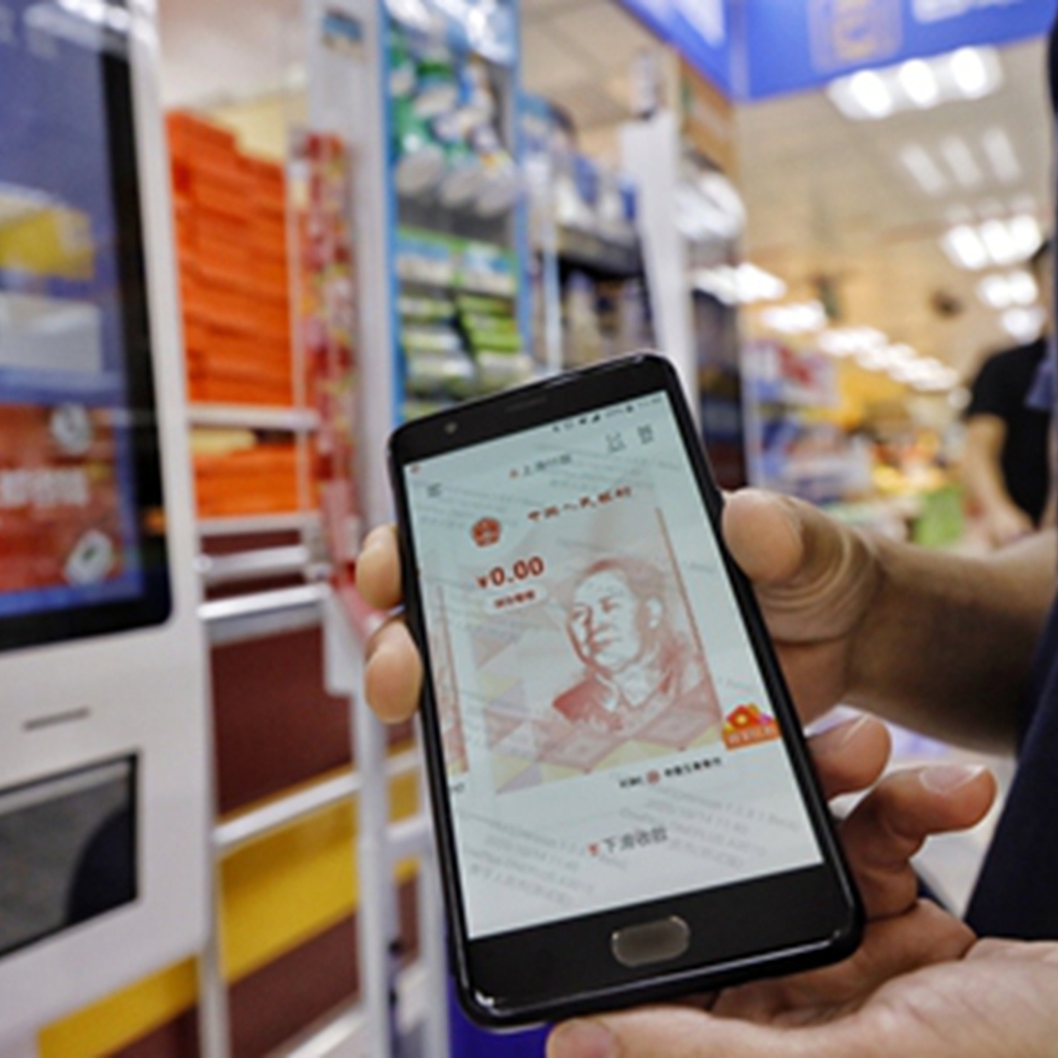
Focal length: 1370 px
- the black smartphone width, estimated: 8.5 cm
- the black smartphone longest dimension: 14.8 cm
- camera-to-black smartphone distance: 32.5 cm
